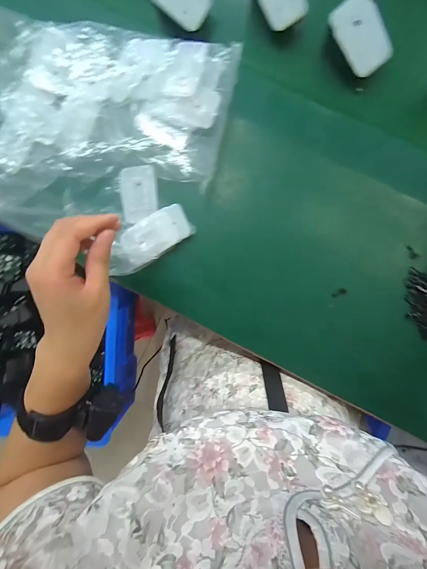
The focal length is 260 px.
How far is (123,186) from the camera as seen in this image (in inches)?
13.04

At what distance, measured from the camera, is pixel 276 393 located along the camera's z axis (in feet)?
1.092

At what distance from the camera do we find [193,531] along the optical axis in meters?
0.173

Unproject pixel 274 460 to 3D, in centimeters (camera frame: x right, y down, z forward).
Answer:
(5.0, 14.4, 21.6)

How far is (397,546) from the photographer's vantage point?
0.153 meters

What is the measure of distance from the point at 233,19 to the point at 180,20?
6.1 cm

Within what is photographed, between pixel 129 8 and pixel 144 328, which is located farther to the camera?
pixel 144 328

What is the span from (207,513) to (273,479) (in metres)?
0.058

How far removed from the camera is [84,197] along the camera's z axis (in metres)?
0.331

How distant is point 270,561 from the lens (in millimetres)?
146

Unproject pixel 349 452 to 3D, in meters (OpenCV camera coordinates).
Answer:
(0.112, 0.139, 0.219)

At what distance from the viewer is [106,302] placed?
234mm

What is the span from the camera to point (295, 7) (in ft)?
0.932

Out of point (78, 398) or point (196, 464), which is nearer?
point (196, 464)

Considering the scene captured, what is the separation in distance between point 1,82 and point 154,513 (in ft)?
1.588

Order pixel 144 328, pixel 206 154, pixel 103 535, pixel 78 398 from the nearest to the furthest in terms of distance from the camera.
pixel 103 535 < pixel 78 398 < pixel 206 154 < pixel 144 328

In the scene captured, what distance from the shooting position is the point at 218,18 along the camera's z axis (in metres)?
0.302

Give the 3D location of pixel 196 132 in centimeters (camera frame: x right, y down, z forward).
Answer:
(-2.0, -17.7, 30.9)

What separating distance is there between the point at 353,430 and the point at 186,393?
0.750 feet

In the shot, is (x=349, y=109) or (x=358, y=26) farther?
(x=349, y=109)

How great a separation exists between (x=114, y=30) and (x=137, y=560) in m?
0.487

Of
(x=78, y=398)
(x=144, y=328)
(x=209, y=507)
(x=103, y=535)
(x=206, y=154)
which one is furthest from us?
(x=144, y=328)

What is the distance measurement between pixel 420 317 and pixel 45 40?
54.2 centimetres
